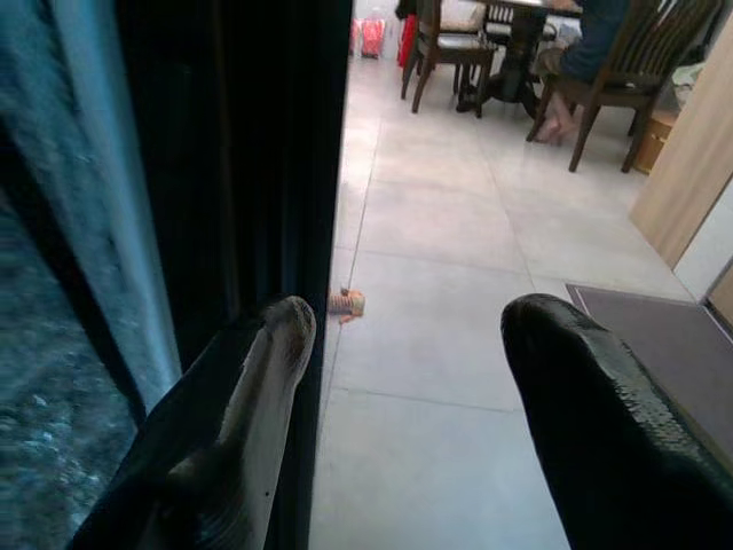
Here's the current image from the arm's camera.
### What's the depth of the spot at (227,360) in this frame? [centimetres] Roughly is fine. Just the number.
7

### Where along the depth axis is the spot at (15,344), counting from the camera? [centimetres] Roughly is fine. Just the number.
17

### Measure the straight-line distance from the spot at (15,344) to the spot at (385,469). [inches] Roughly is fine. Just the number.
34

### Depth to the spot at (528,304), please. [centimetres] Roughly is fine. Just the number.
10

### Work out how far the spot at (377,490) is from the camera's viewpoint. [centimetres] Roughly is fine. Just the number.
89

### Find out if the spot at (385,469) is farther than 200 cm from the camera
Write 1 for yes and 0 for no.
0

